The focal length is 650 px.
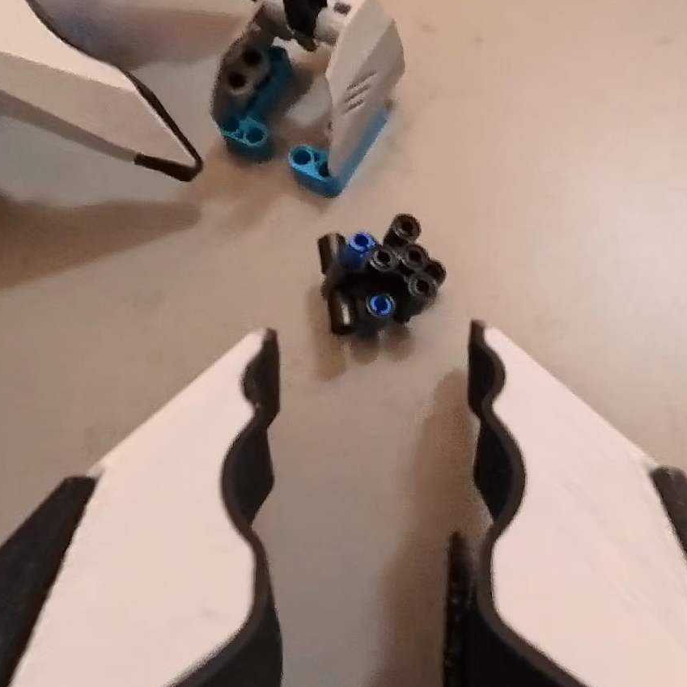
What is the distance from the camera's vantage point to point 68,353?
18.2 centimetres

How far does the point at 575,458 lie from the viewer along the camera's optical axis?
0.091 metres

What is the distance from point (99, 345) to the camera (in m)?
0.182

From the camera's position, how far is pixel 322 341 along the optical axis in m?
0.173

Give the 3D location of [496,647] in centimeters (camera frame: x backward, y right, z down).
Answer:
(-6.7, 1.7, 3.3)

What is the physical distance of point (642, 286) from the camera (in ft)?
0.540

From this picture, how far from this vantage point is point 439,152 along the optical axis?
0.187 metres

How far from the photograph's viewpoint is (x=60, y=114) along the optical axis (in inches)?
6.12

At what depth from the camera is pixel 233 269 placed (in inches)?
7.23

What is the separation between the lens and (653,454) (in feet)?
0.493
